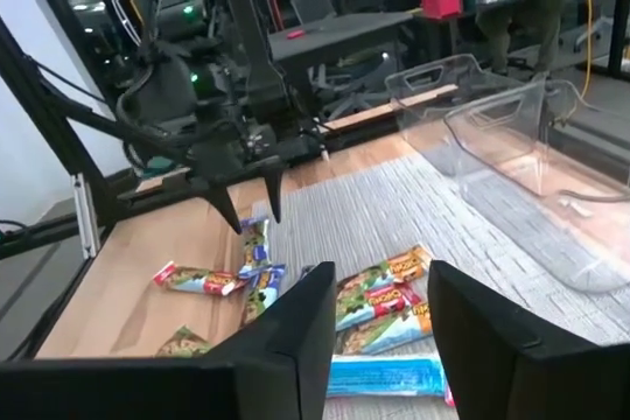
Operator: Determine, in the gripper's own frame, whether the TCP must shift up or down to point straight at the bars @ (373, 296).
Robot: Down.
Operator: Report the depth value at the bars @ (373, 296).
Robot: 36.1 cm.
